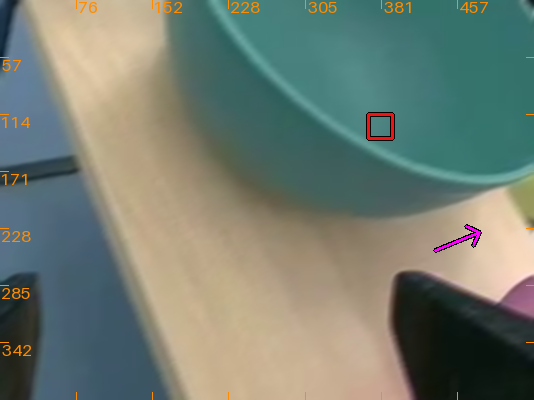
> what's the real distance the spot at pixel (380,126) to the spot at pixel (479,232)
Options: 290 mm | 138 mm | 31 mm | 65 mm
65 mm
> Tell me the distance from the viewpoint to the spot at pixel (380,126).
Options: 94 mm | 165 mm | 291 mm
291 mm
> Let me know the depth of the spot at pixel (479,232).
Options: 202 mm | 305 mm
305 mm
